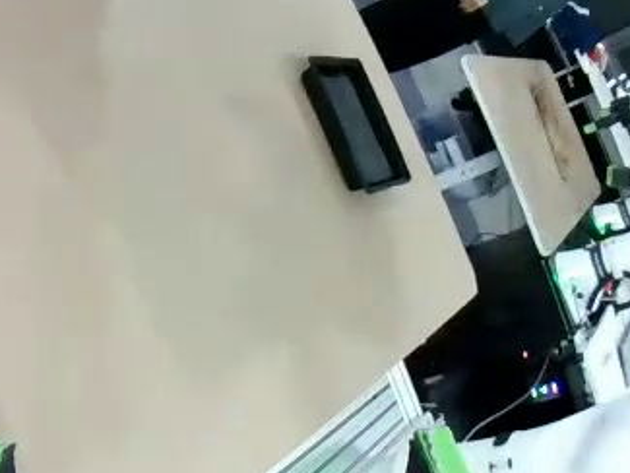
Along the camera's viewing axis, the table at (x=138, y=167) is 60.8 centimeters out.
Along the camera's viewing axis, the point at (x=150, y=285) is 57.3 centimeters out.
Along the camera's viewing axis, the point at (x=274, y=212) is 74.7 centimeters out.
